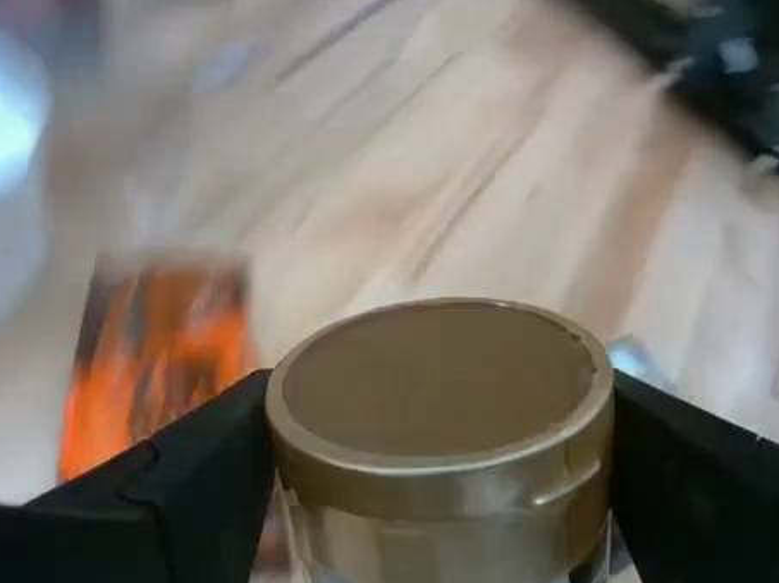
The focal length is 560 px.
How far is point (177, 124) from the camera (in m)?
0.263
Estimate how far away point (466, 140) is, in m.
0.333
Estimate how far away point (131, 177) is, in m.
0.243
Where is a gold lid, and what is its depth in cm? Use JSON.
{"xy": [441, 413], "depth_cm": 8.4}
